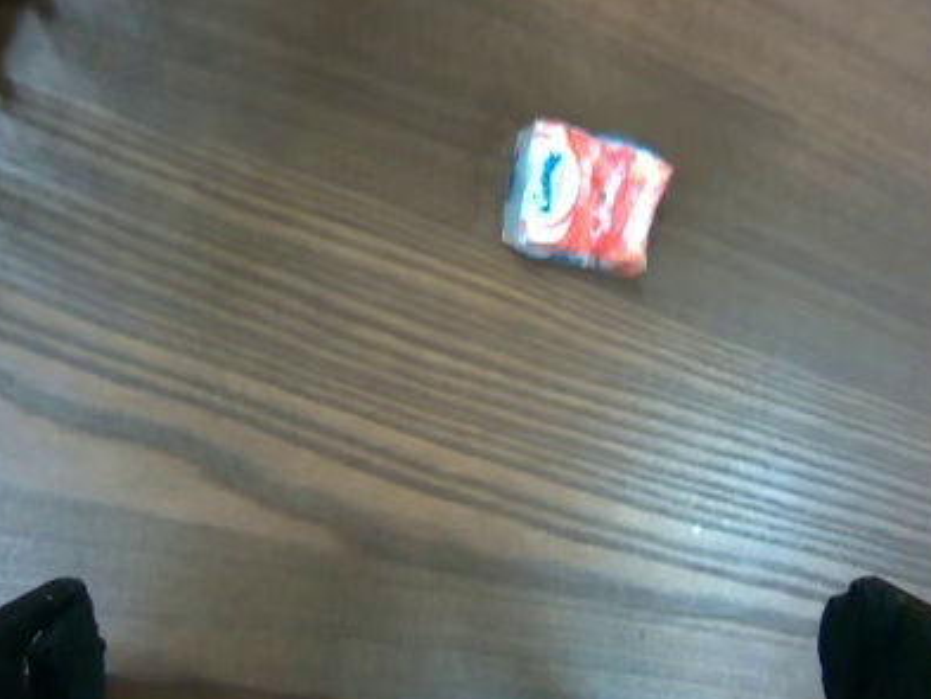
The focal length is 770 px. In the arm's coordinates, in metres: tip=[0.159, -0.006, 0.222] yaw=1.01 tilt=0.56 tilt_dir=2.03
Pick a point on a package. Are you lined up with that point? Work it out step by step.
Package: at (591, 178)
Spot straight below the gripper: (291, 433)
Error right in the image ~ 0.124 m
Error up in the image ~ 0.111 m
Image right, in the arm's axes = (cos(yaw), sin(yaw)) = (cos(1.01), sin(1.01)) = (0.532, 0.847)
Image up, in the arm's axes = (-sin(yaw), cos(yaw)) = (-0.847, 0.532)
Move = error right * image right + error up * image up = 0.124 * (0.532, 0.847) + 0.111 * (-0.847, 0.532) = (-0.028, 0.164) m
Target = tip + move = (0.159, -0.006) + (-0.028, 0.164) = (0.131, 0.158) m
Length of the move = sqrt((-0.028)**2 + 0.164**2) = 0.166 m
Lined up (within 0.02 m)? 0.166 >= 0.02, so no
